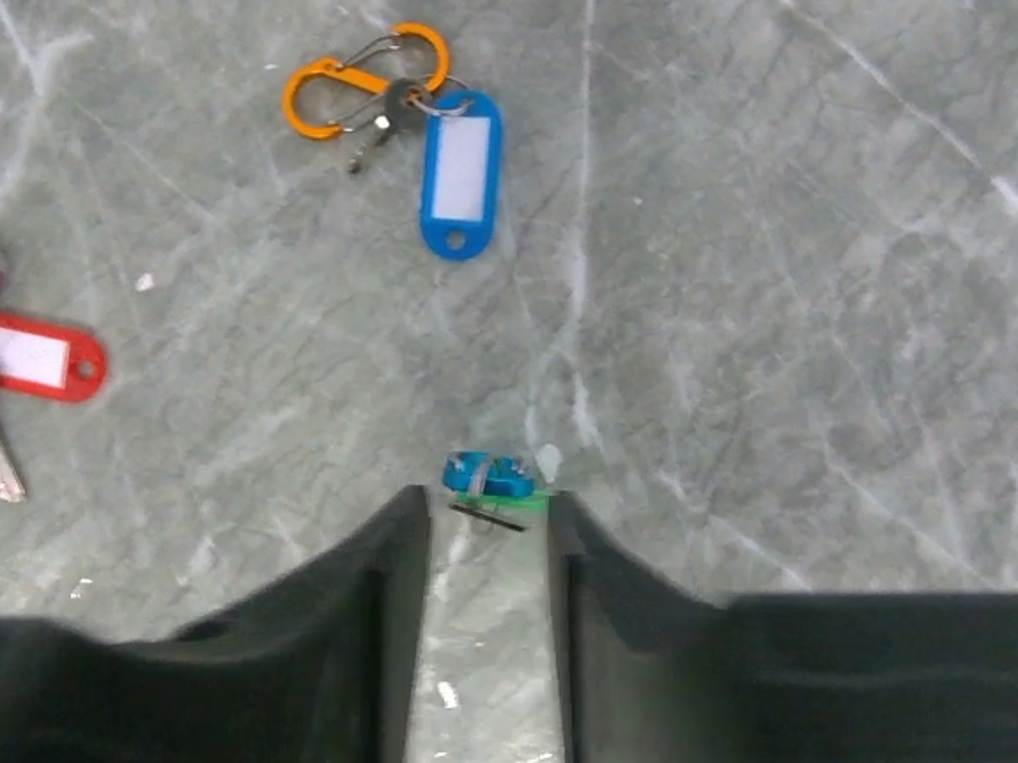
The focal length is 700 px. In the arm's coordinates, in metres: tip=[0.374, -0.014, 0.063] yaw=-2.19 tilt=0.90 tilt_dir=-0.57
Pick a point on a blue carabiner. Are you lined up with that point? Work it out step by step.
Blue carabiner: pixel (496, 480)
Going straight down, the gripper lands at: (510, 487)
Offset right in the picture ≈ -0.004 m
Offset up in the picture ≈ 0.002 m
Picture right, in the arm's axes = (cos(yaw), sin(yaw)) = (cos(-2.19), sin(-2.19)) = (-0.580, -0.814)
Picture up, in the arm's axes = (-sin(yaw), cos(yaw)) = (0.814, -0.580)
Move = offset right * picture right + offset up * picture up = -0.004 * (-0.580, -0.814) + 0.002 * (0.814, -0.580) = (0.004, 0.002) m
Goal = tip + move = (0.374, -0.014) + (0.004, 0.002) = (0.378, -0.012) m
Length of the move = sqrt(0.004^2 + 0.002^2) = 0.004 m
Lined up (within 0.02 m)? 0.004 < 0.02, so yes
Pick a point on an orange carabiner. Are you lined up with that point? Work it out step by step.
Orange carabiner: pixel (360, 78)
Going straight down, the gripper lands at: (510, 487)
Offset right in the picture ≈ -0.047 m
Offset up in the picture ≈ 0.119 m
Picture right, in the arm's axes = (cos(yaw), sin(yaw)) = (cos(-2.19), sin(-2.19)) = (-0.580, -0.814)
Picture up, in the arm's axes = (-sin(yaw), cos(yaw)) = (0.814, -0.580)
Move = offset right * picture right + offset up * picture up = -0.047 * (-0.580, -0.814) + 0.119 * (0.814, -0.580) = (0.124, -0.031) m
Goal = tip + move = (0.374, -0.014) + (0.124, -0.031) = (0.498, -0.045) m
Length of the move = sqrt(0.124^2 + (-0.031)^2) = 0.128 m
Lined up (within 0.02 m)? 0.128 >= 0.02, so no
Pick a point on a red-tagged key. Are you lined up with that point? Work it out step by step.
Red-tagged key: pixel (32, 354)
Going straight down, the gripper lands at: (510, 487)
Offset right in the picture ≈ -0.147 m
Offset up in the picture ≈ 0.037 m
Picture right, in the arm's axes = (cos(yaw), sin(yaw)) = (cos(-2.19), sin(-2.19)) = (-0.580, -0.814)
Picture up, in the arm's axes = (-sin(yaw), cos(yaw)) = (0.814, -0.580)
Move = offset right * picture right + offset up * picture up = -0.147 * (-0.580, -0.814) + 0.037 * (0.814, -0.580) = (0.115, 0.098) m
Goal = tip + move = (0.374, -0.014) + (0.115, 0.098) = (0.489, 0.084) m
Length of the move = sqrt(0.115^2 + 0.098^2) = 0.151 m
Lined up (within 0.02 m)? 0.151 >= 0.02, so no
